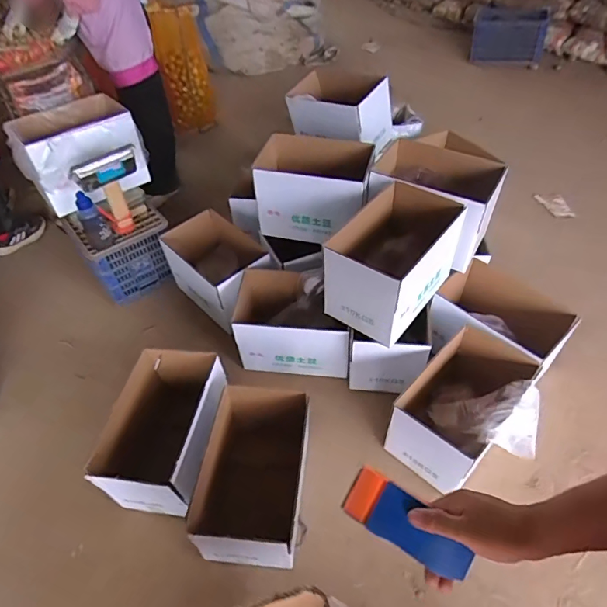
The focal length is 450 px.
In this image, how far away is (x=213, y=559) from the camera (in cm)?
122.1

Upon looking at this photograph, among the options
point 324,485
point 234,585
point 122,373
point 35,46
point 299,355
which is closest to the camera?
point 234,585

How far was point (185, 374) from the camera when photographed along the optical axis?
144.5cm

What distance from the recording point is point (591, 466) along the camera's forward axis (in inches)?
56.84

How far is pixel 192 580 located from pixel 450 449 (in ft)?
2.522

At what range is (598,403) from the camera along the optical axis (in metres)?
1.630

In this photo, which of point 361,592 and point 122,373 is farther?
point 122,373

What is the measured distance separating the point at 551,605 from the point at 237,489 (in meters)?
0.876

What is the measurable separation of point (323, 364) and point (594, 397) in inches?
39.59

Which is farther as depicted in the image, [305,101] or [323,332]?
[305,101]

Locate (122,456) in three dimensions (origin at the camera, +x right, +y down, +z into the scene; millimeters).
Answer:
(-556, 468, 1381)

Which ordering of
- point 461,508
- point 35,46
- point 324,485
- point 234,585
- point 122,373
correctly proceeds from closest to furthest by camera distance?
point 461,508 → point 234,585 → point 324,485 → point 122,373 → point 35,46

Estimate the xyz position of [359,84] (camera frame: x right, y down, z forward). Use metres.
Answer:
(0.261, -1.015, 2.084)

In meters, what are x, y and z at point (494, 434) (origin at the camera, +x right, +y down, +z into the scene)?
(0.500, 0.342, 1.177)

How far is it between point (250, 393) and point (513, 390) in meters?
0.773

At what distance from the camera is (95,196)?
1.663 m

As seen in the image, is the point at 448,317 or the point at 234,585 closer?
the point at 234,585

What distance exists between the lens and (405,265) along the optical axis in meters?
1.558

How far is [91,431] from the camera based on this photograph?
5.574ft

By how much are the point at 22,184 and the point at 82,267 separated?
497 mm

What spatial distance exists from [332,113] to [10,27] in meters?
1.535

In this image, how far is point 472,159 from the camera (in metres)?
1.589

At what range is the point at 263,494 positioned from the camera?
4.146ft
